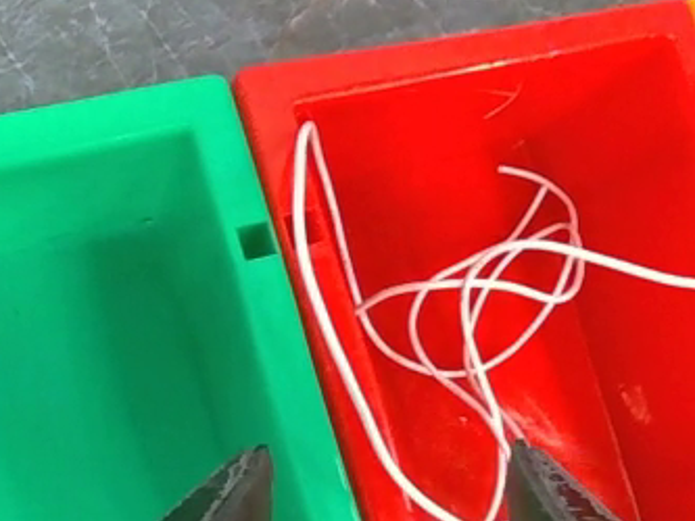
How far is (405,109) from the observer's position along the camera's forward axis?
0.214 m

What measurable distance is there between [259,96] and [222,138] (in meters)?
0.012

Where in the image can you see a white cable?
[483, 303]

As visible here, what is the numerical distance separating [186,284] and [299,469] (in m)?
0.075

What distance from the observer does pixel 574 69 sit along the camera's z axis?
22.5cm

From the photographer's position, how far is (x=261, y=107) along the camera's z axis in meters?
0.187

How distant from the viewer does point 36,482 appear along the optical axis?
23.3 centimetres

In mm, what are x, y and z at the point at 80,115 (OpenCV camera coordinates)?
(-50, -27, 178)

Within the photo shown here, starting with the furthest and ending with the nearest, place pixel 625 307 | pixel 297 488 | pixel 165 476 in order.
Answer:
1. pixel 625 307
2. pixel 165 476
3. pixel 297 488

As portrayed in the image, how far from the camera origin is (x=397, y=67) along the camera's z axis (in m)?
0.198

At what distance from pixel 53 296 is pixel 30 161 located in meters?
0.076

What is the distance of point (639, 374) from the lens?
0.265 meters

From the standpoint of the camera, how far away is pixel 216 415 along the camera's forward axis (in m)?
0.242

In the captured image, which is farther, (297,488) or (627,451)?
(627,451)

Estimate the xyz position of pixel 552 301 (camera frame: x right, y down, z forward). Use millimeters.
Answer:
(64, 13, 278)

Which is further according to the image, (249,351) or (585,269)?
(585,269)

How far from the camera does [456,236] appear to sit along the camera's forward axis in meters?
0.278

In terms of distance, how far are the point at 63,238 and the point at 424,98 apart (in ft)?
0.334
